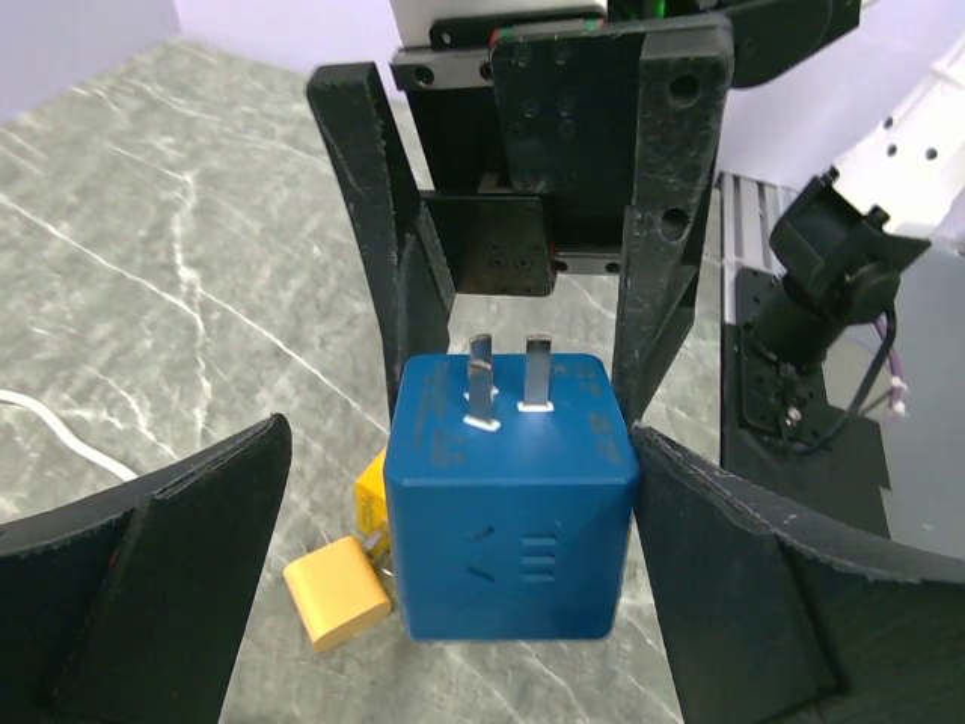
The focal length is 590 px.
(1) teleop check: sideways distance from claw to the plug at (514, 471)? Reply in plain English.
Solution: The side-to-side move that centers the gripper on the plug at (514, 471) is 0.5 in to the right.
